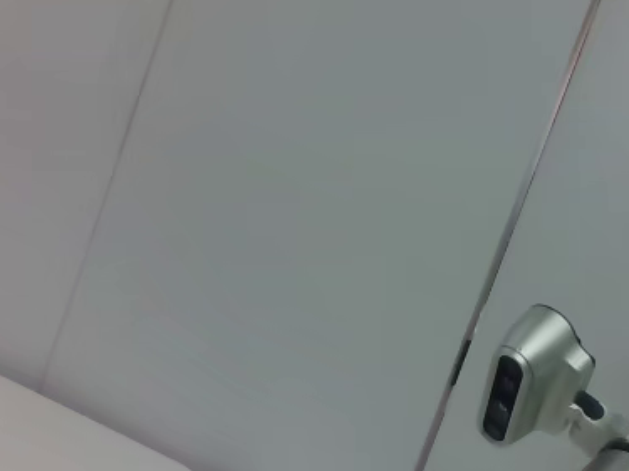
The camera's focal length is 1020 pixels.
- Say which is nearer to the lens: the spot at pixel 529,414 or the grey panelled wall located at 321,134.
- The spot at pixel 529,414
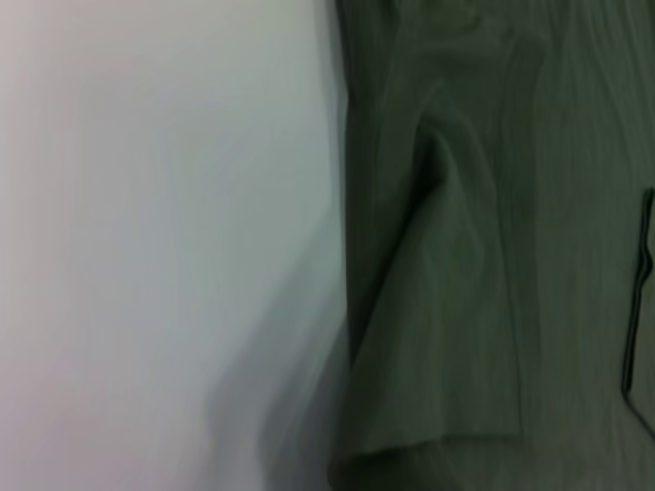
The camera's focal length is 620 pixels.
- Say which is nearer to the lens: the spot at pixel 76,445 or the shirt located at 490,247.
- The spot at pixel 76,445
